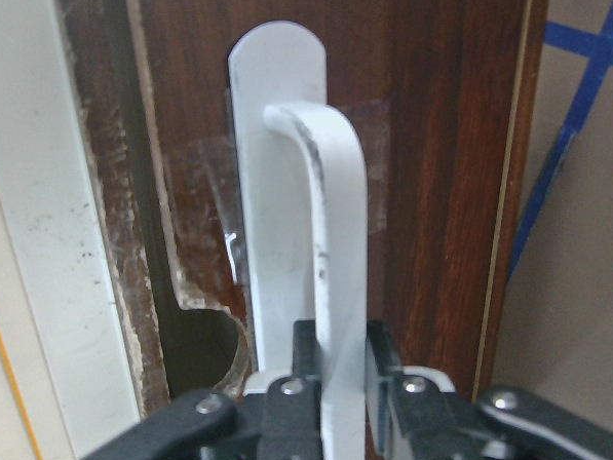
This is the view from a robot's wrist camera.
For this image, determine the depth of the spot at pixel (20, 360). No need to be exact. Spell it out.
Seventeen centimetres.
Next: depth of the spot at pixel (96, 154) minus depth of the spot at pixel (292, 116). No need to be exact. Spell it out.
Three centimetres.
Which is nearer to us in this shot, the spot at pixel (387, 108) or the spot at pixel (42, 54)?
The spot at pixel (42, 54).
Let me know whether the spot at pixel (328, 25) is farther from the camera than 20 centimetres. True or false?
False.
